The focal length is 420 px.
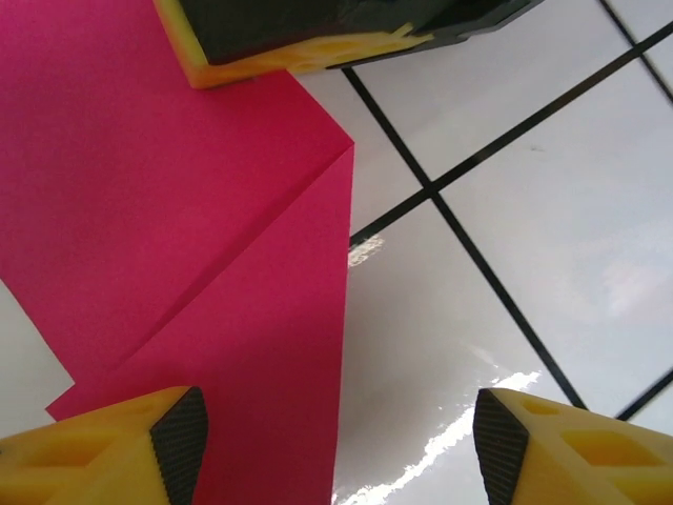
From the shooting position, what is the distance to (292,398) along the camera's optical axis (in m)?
0.118

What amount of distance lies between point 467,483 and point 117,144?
0.152 meters

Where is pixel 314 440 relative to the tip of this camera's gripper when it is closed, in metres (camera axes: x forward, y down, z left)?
(0.024, 0.018, 0.007)

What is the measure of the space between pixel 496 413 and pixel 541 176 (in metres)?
0.096

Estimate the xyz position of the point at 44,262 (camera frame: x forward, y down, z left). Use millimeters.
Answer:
(123, 2, 87)

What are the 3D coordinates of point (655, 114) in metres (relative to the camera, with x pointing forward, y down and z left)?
(0.154, -0.053, -0.120)

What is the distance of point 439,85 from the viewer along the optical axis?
0.145 meters

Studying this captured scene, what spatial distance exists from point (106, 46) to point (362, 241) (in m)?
0.100

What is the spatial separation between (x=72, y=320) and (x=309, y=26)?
110 mm

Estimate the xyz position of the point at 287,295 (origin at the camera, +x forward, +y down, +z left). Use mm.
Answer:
(121, 12, 14)

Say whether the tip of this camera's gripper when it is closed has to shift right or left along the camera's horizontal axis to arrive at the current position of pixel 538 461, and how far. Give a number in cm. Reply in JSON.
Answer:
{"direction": "right", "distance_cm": 3.1}

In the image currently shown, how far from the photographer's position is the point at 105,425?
72 mm

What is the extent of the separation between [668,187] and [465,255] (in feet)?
0.273

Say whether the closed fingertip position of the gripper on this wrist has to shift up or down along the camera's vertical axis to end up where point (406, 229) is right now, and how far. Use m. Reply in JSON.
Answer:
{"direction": "up", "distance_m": 0.043}

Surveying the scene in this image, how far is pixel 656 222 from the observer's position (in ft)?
0.489

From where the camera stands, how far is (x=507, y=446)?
0.078 meters

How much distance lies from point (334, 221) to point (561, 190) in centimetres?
8.4

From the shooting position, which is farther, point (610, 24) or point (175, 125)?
point (610, 24)

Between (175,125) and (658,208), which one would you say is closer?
(175,125)

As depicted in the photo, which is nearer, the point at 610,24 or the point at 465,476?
the point at 465,476

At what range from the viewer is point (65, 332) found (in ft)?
0.403

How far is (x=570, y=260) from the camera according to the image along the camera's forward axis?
14.4 centimetres

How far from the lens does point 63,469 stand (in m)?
0.059

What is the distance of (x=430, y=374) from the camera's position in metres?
0.134

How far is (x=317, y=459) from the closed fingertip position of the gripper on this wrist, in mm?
34
